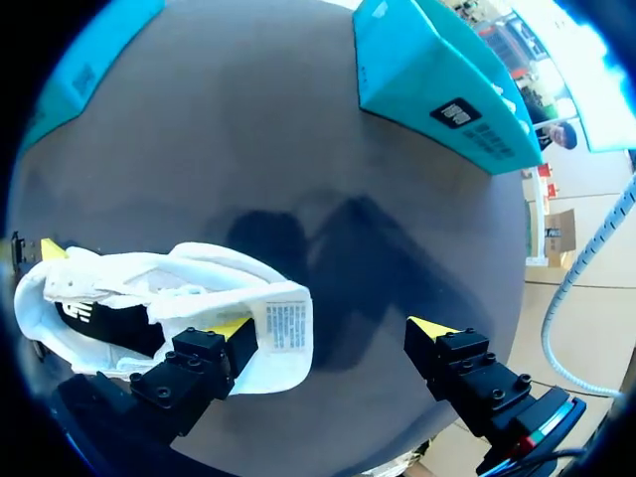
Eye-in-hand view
camera depth of the table seen at 299,148 (cm) = 19.2
the spot at 377,335 range from camera (cm) = 22.7
3D distance between the table seen at 299,148 and the spot at 377,335 (cm) = 22.3
distance camera to the spot at 409,137 (cm) = 24.8
